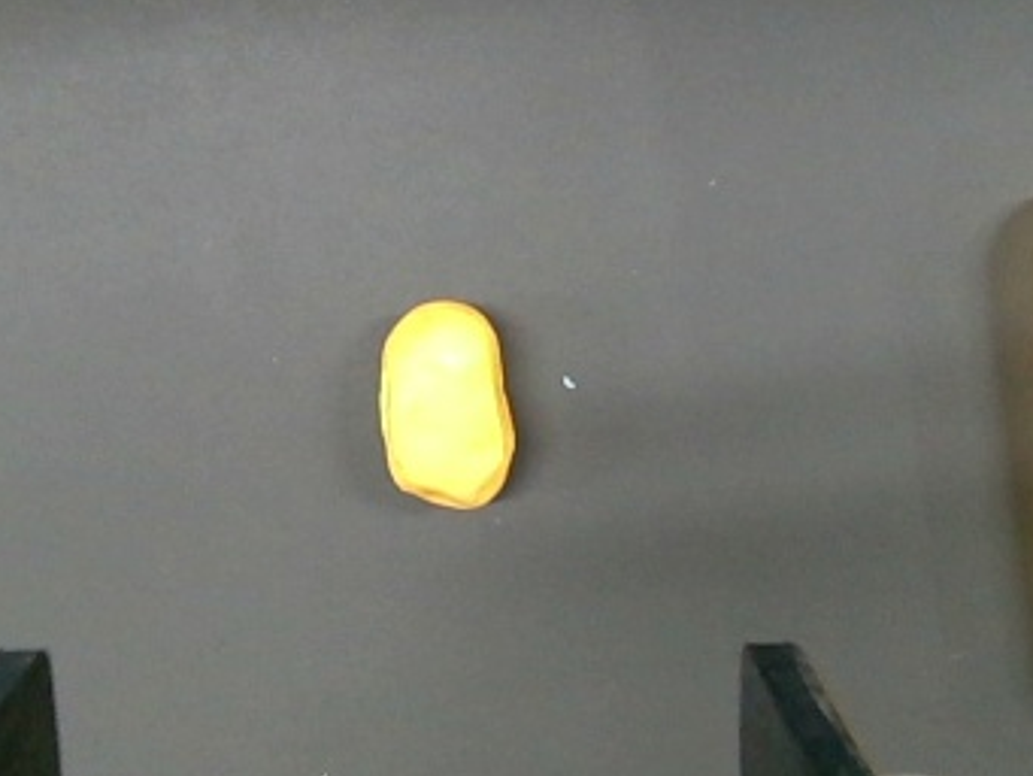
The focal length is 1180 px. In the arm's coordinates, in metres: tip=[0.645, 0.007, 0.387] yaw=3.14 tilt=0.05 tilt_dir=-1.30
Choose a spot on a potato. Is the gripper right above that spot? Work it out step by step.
Potato: at (446, 404)
Where the gripper would land: (465, 393)
Gap right in the picture: about -0.008 m
Gap up in the picture: about -0.004 m
Picture right, in the arm's axes = (cos(yaw), sin(yaw)) = (cos(3.14), sin(3.14)) = (-1.000, 0.002)
Picture up, in the arm's axes = (-sin(yaw), cos(yaw)) = (-0.002, -1.000)
Move = gap right * picture right + gap up * picture up = -0.008 * (-1.000, 0.002) + (-0.004) * (-0.002, -1.000) = (0.008, 0.004) m
New position = tip + move = (0.645, 0.007) + (0.008, 0.004) = (0.653, 0.011) m
Distance to move = sqrt(0.008^2 + 0.004^2) = 0.009 m
Lined up (within 0.02 m)? 0.009 < 0.02, so yes
